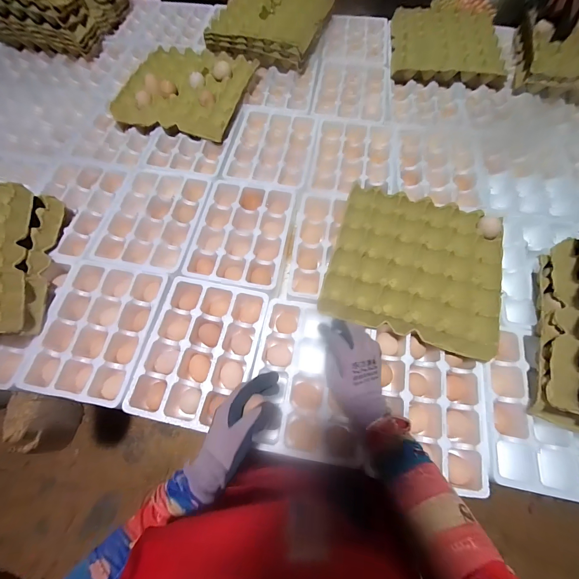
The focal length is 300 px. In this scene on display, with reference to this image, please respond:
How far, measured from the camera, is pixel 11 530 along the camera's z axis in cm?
104.8

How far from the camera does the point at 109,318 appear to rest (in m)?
0.556

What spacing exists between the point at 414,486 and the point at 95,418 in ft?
4.207

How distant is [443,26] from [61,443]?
1481mm

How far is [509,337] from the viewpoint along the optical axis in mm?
510

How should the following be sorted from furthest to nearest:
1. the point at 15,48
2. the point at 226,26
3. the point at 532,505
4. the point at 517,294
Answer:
1. the point at 532,505
2. the point at 15,48
3. the point at 226,26
4. the point at 517,294

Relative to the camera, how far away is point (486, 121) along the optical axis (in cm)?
74.6

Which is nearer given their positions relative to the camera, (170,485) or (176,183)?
(170,485)

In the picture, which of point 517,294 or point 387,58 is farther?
point 387,58

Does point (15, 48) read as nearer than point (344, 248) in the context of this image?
No

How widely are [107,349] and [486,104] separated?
103.9cm

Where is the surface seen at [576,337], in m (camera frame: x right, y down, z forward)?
(0.414, 0.069, 0.429)

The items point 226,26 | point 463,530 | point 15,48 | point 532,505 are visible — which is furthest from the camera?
point 532,505

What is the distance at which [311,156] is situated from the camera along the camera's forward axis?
2.232ft

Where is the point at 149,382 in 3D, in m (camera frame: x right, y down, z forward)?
(-0.234, 0.155, 0.497)

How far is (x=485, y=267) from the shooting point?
510 millimetres

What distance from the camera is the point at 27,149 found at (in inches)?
28.50

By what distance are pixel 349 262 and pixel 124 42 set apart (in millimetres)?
1013

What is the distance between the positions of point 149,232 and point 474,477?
2.344ft

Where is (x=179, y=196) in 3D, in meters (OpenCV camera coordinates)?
(-0.239, -0.200, 0.644)

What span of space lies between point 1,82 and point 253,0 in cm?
77.2

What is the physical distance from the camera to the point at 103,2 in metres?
0.890

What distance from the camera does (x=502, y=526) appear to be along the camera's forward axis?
110.3 centimetres
